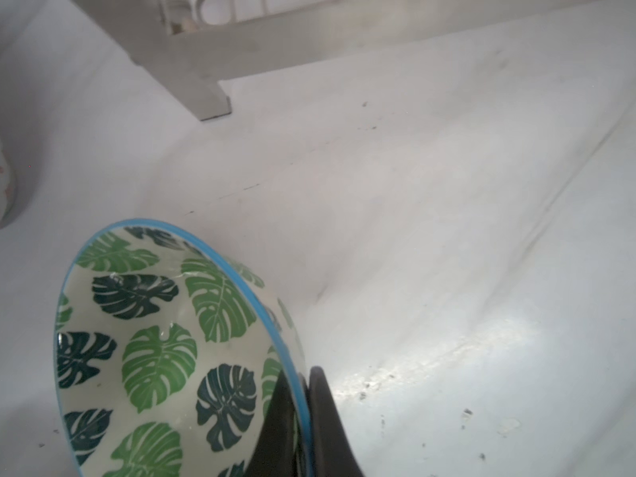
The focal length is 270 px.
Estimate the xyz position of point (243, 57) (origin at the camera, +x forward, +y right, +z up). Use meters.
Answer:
(0.104, -0.030, 0.068)

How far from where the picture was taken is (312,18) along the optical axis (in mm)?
91

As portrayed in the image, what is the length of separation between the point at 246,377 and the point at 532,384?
0.532 ft

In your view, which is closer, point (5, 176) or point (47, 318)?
point (5, 176)

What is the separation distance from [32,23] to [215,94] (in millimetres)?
140

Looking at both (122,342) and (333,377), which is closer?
(122,342)

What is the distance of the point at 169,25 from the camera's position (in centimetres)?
8.9

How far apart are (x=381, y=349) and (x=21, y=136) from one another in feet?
0.83

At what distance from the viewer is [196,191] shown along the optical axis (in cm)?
15.7

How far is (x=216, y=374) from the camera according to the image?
0.463ft

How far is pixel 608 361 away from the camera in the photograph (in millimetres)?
163

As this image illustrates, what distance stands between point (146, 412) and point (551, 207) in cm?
23.9

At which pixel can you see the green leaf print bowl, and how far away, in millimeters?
[155, 359], 135 millimeters

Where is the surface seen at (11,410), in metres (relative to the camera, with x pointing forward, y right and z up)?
(0.162, -0.197, -0.104)

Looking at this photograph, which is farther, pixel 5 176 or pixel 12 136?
pixel 12 136

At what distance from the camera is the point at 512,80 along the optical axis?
0.509ft

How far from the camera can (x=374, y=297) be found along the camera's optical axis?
0.16 metres

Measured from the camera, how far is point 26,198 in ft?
0.52
